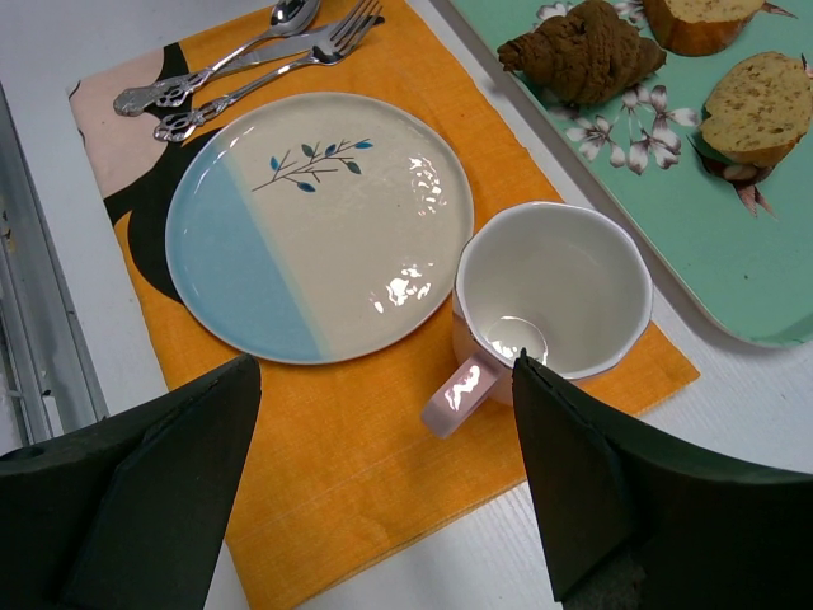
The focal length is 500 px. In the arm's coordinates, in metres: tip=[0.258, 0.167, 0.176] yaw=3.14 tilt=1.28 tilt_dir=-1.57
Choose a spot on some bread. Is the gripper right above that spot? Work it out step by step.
Bread: pixel (760, 104)
Spot straight below the gripper: (398, 441)
Error right in the image ≈ 0.248 m
Error up in the image ≈ 0.221 m
Image right, in the arm's axes = (cos(yaw), sin(yaw)) = (cos(3.14), sin(3.14)) = (-1.000, 0.002)
Image up, in the arm's axes = (-sin(yaw), cos(yaw)) = (-0.002, -1.000)
Move = error right * image right + error up * image up = 0.248 * (-1.000, 0.002) + 0.221 * (-0.002, -1.000) = (-0.248, -0.221) m
Target = tip + move = (0.258, 0.167) + (-0.248, -0.221) = (0.010, -0.054) m
Length of the move = sqrt((-0.248)^2 + (-0.221)^2) = 0.332 m
Lined up (within 0.02 m)? 0.332 >= 0.02, so no
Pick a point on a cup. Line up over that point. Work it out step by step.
Cup: pixel (551, 282)
Spot straight below the gripper: (398, 441)
Error right in the image ≈ 0.083 m
Error up in the image ≈ 0.074 m
Image right, in the arm's axes = (cos(yaw), sin(yaw)) = (cos(3.14), sin(3.14)) = (-1.000, 0.002)
Image up, in the arm's axes = (-sin(yaw), cos(yaw)) = (-0.002, -1.000)
Move = error right * image right + error up * image up = 0.083 * (-1.000, 0.002) + 0.074 * (-0.002, -1.000) = (-0.083, -0.074) m
Target = tip + move = (0.258, 0.167) + (-0.083, -0.074) = (0.175, 0.093) m
Length of the move = sqrt((-0.083)^2 + (-0.074)^2) = 0.111 m
Lined up before moving (within 0.02 m)? 0.111 >= 0.02, so no
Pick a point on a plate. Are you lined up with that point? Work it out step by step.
Plate: pixel (320, 223)
Spot straight below the gripper: (398, 441)
Error right in the image ≈ -0.055 m
Error up in the image ≈ 0.146 m
Image right, in the arm's axes = (cos(yaw), sin(yaw)) = (cos(3.14), sin(3.14)) = (-1.000, 0.002)
Image up, in the arm's axes = (-sin(yaw), cos(yaw)) = (-0.002, -1.000)
Move = error right * image right + error up * image up = -0.055 * (-1.000, 0.002) + 0.146 * (-0.002, -1.000) = (0.055, -0.146) m
Target = tip + move = (0.258, 0.167) + (0.055, -0.146) = (0.313, 0.021) m
Length of the move = sqrt(0.055^2 + (-0.146)^2) = 0.156 m
Lined up (within 0.02 m)? 0.156 >= 0.02, so no
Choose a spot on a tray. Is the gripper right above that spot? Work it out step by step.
Tray: pixel (738, 248)
Spot straight below the gripper: (398, 441)
Error right in the image ≈ 0.231 m
Error up in the image ≈ 0.127 m
Image right, in the arm's axes = (cos(yaw), sin(yaw)) = (cos(3.14), sin(3.14)) = (-1.000, 0.002)
Image up, in the arm's axes = (-sin(yaw), cos(yaw)) = (-0.002, -1.000)
Move = error right * image right + error up * image up = 0.231 * (-1.000, 0.002) + 0.127 * (-0.002, -1.000) = (-0.231, -0.127) m
Target = tip + move = (0.258, 0.167) + (-0.231, -0.127) = (0.027, 0.040) m
Length of the move = sqrt((-0.231)^2 + (-0.127)^2) = 0.264 m
Lined up (within 0.02 m)? 0.264 >= 0.02, so no
